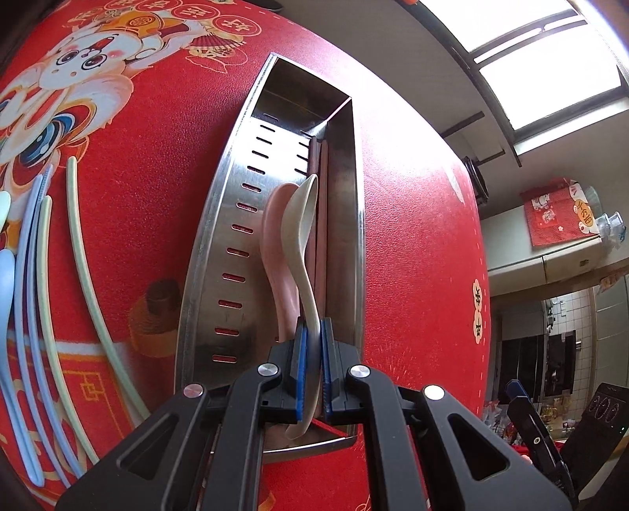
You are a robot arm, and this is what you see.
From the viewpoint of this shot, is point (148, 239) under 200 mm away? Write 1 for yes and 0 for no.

1

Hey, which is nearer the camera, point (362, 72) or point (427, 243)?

point (427, 243)

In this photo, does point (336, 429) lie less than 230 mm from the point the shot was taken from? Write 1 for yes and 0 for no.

1

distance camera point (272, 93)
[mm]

191

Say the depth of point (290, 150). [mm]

187

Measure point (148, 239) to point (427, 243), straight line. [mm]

286

